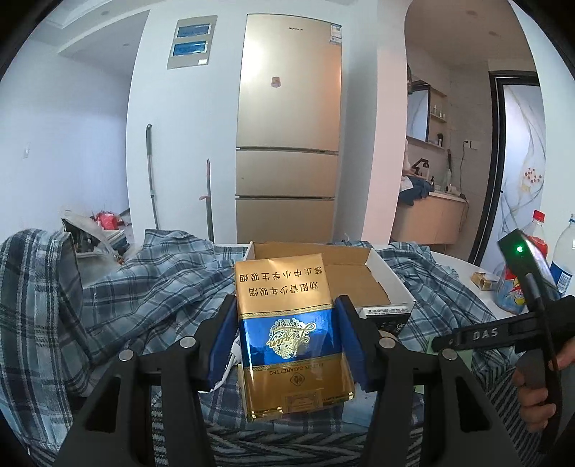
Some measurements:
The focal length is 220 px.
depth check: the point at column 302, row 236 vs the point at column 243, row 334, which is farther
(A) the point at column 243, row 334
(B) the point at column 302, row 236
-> (B)
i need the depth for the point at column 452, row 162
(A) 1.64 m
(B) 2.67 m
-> (A)
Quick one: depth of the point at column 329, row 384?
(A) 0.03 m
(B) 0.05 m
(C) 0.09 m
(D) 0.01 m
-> (C)
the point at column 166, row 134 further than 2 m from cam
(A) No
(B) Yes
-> (A)
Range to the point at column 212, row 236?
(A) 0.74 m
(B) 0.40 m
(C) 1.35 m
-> (C)
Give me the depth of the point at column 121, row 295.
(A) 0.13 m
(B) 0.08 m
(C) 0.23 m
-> (C)
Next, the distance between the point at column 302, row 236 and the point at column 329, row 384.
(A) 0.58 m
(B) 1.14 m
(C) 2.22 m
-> (B)
